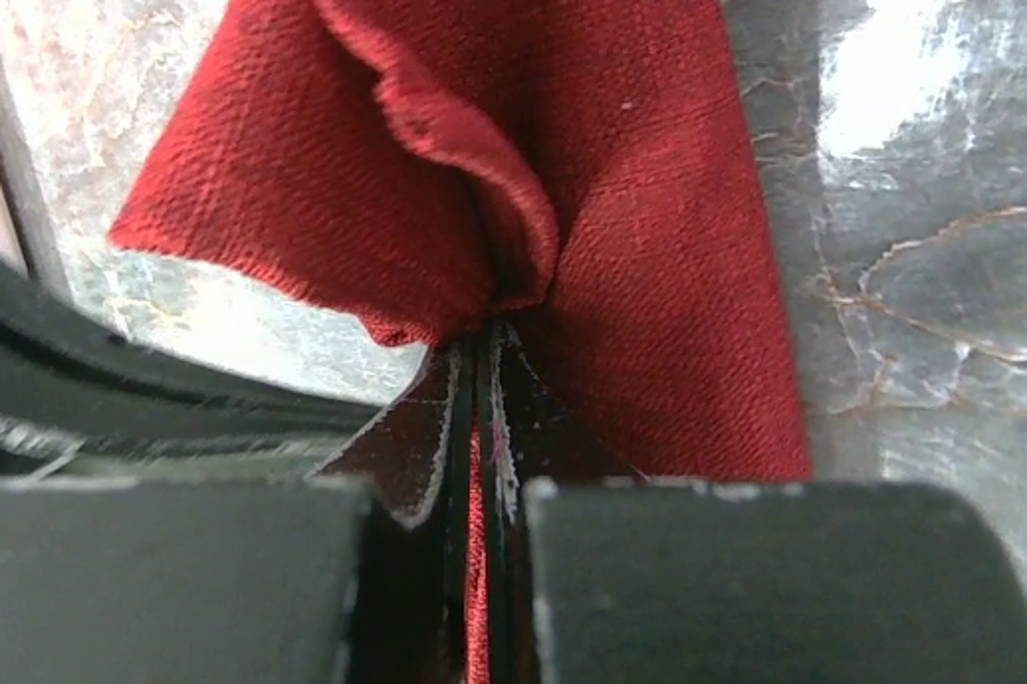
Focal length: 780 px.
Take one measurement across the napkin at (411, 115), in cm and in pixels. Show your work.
Real span ≈ 7.6 cm
Endpoints: (173, 115), (742, 115)
Span in the image = 742 - 173 = 569 px
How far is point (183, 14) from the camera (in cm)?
22.6
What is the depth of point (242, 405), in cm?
16.1
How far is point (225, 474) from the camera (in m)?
0.14
